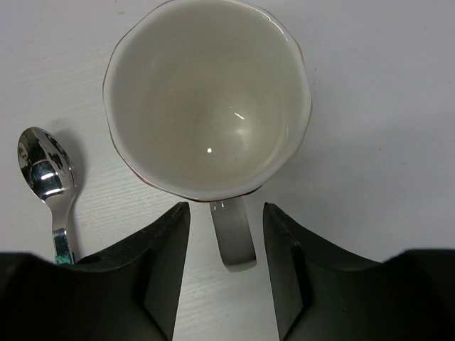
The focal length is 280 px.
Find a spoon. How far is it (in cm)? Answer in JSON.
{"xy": [46, 166], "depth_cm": 20.2}
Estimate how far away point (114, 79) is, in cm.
11.2
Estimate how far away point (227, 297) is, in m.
0.218
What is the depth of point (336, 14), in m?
0.228
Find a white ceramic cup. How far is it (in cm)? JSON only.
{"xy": [206, 88], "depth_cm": 16.8}
